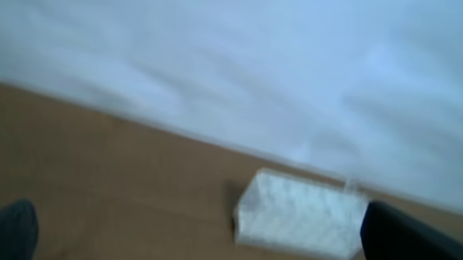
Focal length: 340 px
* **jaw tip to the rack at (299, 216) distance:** 15.8 in
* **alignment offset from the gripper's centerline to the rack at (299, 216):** right: 4.8 in; down: 10.6 in
